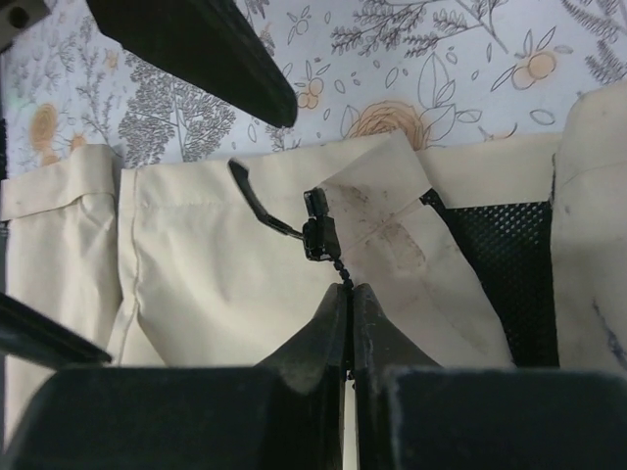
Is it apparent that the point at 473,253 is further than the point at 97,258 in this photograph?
No

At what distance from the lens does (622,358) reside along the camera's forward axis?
106mm

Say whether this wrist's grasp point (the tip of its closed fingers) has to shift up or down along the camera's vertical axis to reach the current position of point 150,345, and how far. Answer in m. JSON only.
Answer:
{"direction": "down", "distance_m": 0.039}

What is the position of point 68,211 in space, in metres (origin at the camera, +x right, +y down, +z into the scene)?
(-0.158, -0.016, 0.290)

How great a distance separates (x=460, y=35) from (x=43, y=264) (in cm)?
29.5

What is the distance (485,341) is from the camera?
0.15m

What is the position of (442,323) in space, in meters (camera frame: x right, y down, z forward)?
(0.048, 0.033, 0.153)

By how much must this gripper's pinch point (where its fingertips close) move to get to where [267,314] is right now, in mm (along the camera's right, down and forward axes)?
(-35, 18, 53)

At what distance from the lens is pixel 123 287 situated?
254mm

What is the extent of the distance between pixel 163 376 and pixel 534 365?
0.500ft

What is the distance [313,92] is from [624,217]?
0.15 meters

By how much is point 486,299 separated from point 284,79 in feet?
0.34

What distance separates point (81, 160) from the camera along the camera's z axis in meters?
0.29

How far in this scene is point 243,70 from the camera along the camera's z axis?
11.8 cm

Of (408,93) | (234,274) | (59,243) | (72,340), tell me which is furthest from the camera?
(59,243)

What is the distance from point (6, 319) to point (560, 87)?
18.6 cm

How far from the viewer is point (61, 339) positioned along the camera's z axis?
10.1cm

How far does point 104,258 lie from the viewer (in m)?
0.26

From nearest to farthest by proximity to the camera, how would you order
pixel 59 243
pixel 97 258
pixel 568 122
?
pixel 568 122 → pixel 97 258 → pixel 59 243

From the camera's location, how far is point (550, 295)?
149 millimetres

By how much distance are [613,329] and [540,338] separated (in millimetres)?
43

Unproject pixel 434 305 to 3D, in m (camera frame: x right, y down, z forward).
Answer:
(0.045, 0.027, 0.155)

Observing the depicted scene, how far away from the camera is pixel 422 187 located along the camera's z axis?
17.0 cm

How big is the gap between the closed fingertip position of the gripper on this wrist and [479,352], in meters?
0.05

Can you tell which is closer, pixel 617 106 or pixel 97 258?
pixel 617 106

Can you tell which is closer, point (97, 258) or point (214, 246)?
point (214, 246)

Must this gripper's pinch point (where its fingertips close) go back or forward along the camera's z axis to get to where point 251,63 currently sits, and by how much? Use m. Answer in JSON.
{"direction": "back", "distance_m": 0.033}
